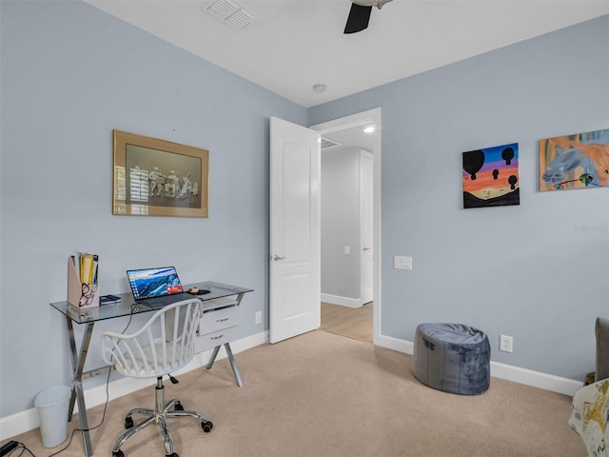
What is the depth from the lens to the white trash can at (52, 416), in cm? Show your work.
Edges: (54, 385), (48, 448)
Actual size parallel to the image plane ≈ 35.6 cm
Size in the image = √((54 − 48)² + (448 − 385)²) = 63 px
Focal length ≈ 320 px
Depth = focal length × actual size ÷ size in the image = 320 × 35.6 ÷ 63 = 180.8 cm
